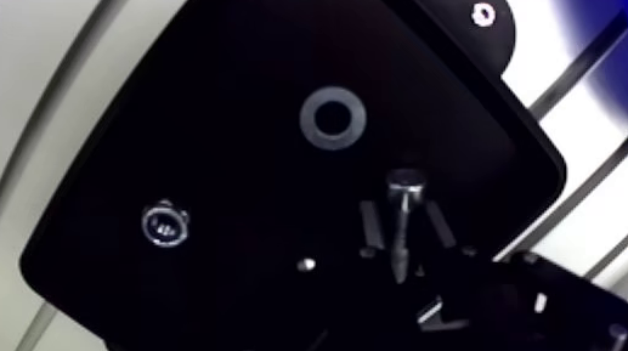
**Give me the range from the camera to the screw at (480,13).**
14.6 centimeters, roughly.

**Where along the depth axis is the point at (589,1), counting from the camera?**
I'd say 15.2 centimeters.

**Estimate how far from the lens the black tray at (218,77) is.**
The camera is 15.7 centimeters from the black tray at (218,77).

**How far away does the flat grey washer at (332,118) sit from the point where this was shot?**
The depth is 16.5 centimeters.

